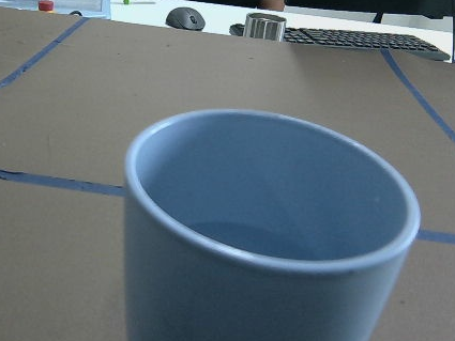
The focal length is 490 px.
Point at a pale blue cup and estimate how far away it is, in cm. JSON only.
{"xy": [271, 230], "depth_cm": 17.8}
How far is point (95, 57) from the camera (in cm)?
53.8
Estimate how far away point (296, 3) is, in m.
0.725
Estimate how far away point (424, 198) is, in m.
0.338
